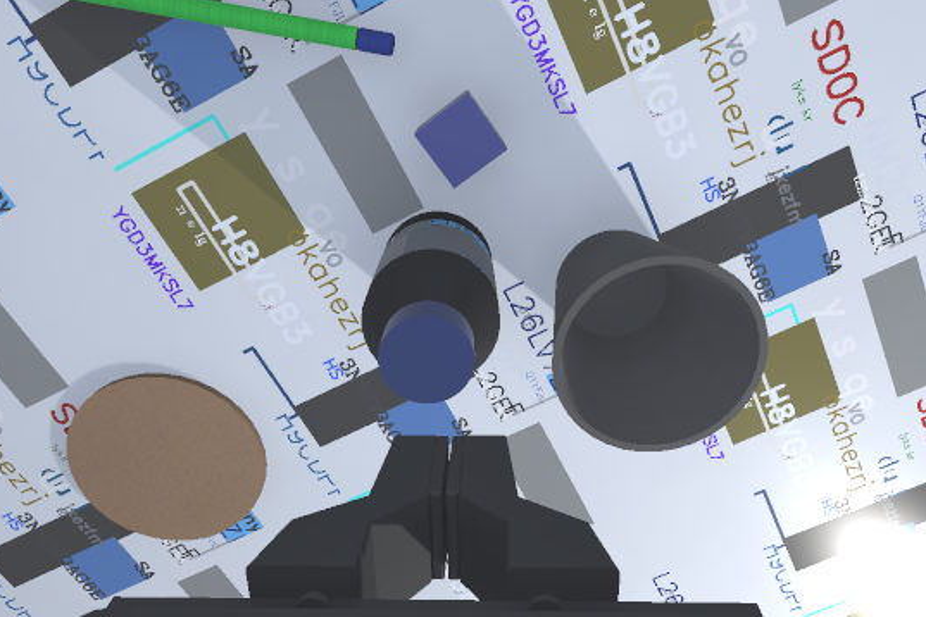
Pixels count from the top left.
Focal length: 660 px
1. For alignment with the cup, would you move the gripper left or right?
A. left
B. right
B. right
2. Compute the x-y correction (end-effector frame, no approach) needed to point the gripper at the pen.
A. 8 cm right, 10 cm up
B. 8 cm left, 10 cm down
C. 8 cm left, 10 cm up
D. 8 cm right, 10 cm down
C. 8 cm left, 10 cm up
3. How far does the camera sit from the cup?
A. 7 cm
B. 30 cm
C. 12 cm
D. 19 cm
B. 30 cm
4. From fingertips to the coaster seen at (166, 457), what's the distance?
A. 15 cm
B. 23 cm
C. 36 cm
B. 23 cm
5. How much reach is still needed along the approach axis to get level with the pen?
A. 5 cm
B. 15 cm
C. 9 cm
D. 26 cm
B. 15 cm
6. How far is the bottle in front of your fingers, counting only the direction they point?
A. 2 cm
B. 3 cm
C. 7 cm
C. 7 cm
